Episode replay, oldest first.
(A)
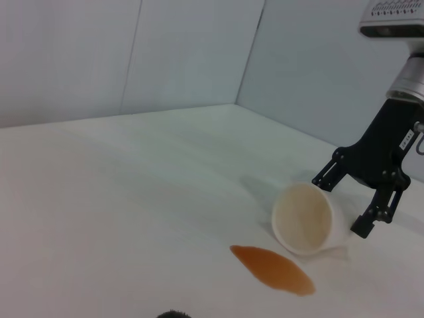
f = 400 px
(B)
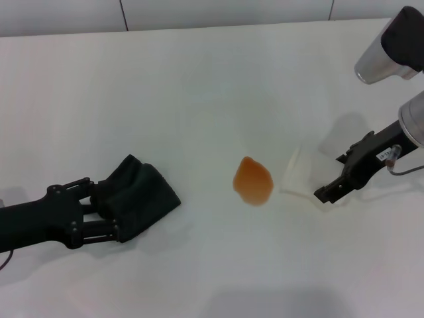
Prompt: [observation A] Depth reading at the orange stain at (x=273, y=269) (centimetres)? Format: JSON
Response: {"result_cm": 37.4}

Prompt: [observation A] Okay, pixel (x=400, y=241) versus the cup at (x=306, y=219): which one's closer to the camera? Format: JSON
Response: {"result": "cup at (x=306, y=219)"}

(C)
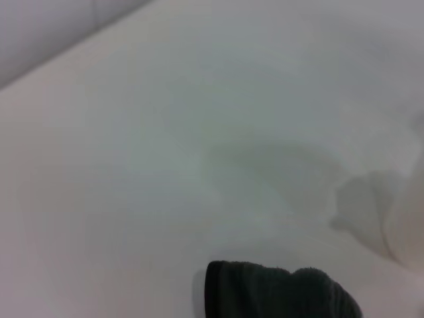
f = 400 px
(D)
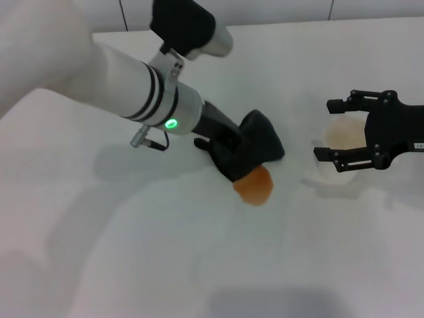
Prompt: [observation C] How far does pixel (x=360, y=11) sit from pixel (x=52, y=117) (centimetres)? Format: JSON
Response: {"result_cm": 35.5}

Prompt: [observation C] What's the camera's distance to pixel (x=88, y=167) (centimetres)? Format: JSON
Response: {"result_cm": 28.3}

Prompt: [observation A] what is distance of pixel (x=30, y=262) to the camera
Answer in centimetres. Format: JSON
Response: {"result_cm": 28.7}

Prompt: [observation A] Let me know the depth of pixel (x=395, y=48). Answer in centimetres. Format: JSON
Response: {"result_cm": 77.6}

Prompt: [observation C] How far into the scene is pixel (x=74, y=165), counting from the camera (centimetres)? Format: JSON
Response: {"result_cm": 28.3}

